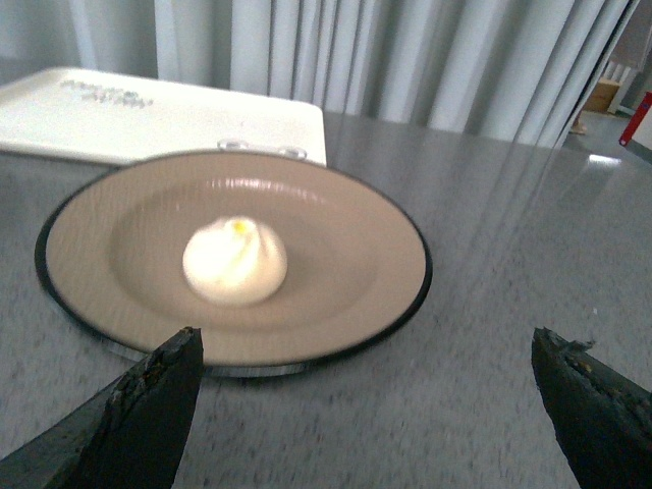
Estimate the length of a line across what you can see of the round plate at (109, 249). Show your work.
Physical size ≈ 20.7 cm
Edge pixels: (36, 256), (429, 272)
Apparent size = sqrt((429 - 36)^2 + (272 - 256)^2) = 393 px
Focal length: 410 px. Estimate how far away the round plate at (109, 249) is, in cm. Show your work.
Depth = focal length * physical size / apparent size = 410 * 20.7 / 393 = 21.6 cm
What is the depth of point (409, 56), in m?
0.610
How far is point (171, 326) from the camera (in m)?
0.185
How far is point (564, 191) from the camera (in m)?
0.532
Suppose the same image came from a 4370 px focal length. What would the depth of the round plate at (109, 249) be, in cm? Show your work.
Depth = focal length * physical size / apparent size = 4370 * 20.7 / 393 = 230.2 cm
